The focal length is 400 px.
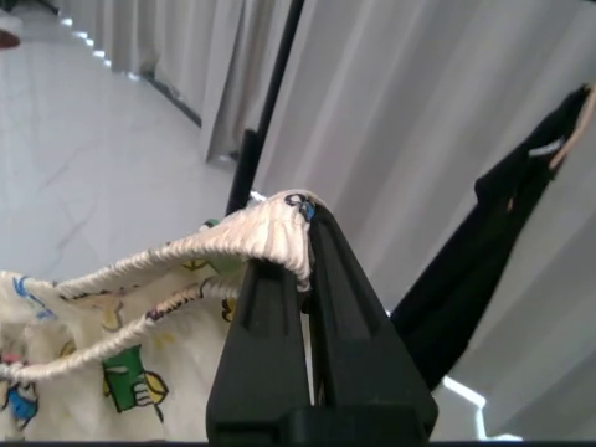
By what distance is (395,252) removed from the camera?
1449 mm

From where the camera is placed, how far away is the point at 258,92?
68.62 inches

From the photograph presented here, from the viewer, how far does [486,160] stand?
1158 millimetres

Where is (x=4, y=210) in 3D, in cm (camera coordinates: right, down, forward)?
(-105.3, -4.7, 135.0)

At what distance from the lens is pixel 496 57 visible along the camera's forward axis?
106.9cm

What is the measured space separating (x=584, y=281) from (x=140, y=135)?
186.7cm

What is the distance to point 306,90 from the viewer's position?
5.025ft

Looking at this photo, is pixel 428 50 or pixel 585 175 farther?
pixel 428 50

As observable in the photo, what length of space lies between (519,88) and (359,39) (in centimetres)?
51.1

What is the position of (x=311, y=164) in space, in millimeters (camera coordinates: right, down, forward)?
(48, -235, 1615)

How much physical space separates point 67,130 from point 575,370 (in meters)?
2.13

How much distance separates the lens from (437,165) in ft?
4.14

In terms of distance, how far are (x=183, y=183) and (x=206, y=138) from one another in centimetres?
28.2

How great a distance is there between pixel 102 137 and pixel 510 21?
170.4cm

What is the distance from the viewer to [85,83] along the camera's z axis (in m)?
2.24

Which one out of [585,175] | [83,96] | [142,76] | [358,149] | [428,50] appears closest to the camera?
[585,175]

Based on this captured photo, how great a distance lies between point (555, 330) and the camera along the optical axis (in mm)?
1137

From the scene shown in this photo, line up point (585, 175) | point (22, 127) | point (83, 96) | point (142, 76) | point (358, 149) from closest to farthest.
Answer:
point (585, 175) < point (358, 149) < point (22, 127) < point (83, 96) < point (142, 76)

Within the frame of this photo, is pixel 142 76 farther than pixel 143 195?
Yes

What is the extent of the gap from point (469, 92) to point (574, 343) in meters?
0.71

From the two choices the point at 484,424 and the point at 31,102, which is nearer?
the point at 484,424

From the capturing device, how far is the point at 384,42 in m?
1.26

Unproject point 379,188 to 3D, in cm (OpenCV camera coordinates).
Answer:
(27.7, -12.4, 143.0)
